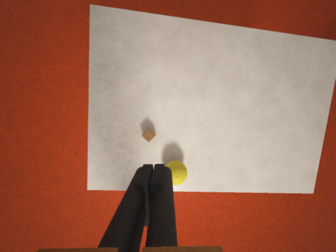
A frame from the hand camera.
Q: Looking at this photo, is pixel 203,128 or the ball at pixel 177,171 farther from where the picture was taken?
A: pixel 203,128
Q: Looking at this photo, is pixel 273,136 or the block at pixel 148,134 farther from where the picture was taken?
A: pixel 273,136
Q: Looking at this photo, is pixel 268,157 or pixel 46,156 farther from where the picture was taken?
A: pixel 46,156
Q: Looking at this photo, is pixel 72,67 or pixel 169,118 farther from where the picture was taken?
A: pixel 72,67
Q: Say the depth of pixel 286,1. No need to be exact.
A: 1268 millimetres
